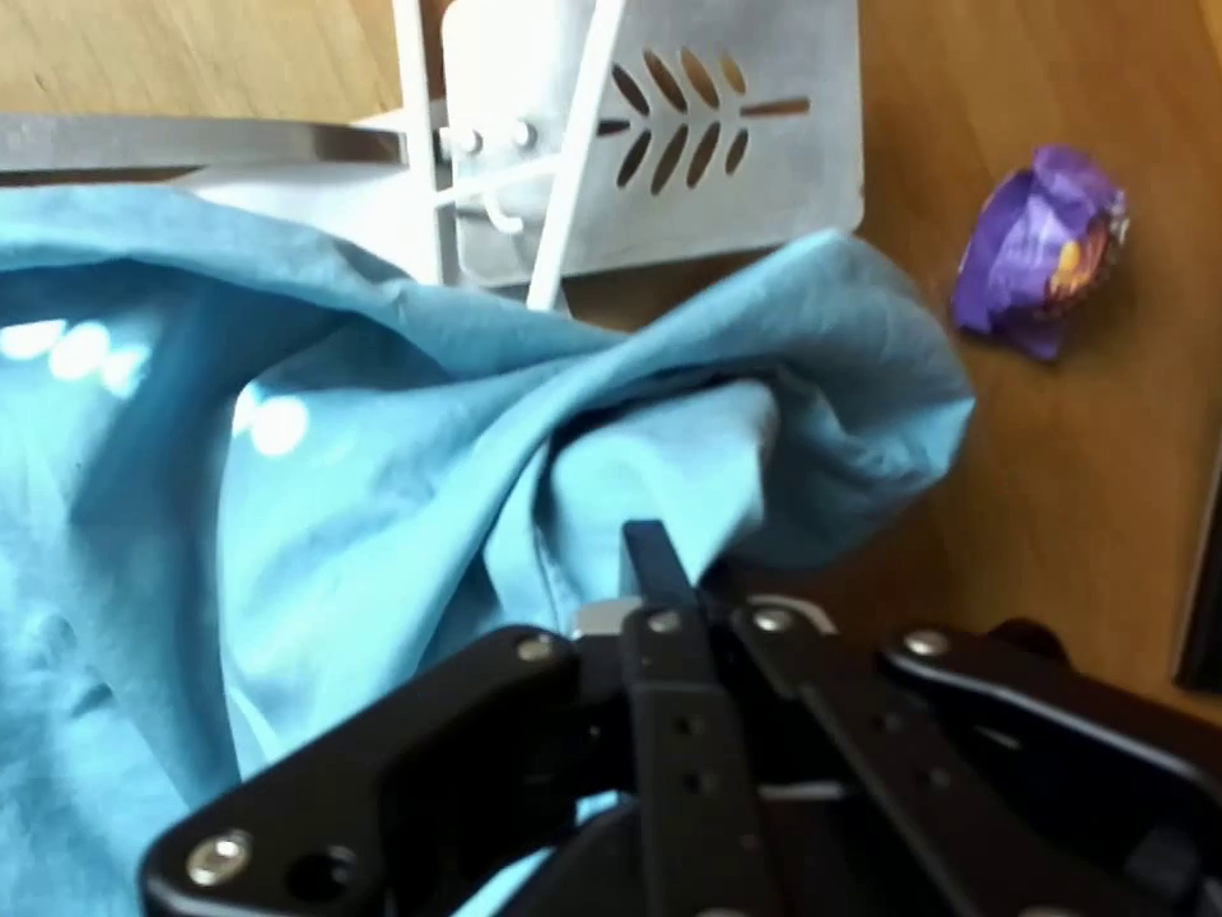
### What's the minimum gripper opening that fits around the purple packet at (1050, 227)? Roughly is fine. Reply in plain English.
roughly 42mm

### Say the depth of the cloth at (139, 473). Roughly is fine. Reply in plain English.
It's roughly 232mm from the lens.

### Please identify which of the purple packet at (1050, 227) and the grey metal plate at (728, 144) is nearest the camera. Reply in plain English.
That's the grey metal plate.

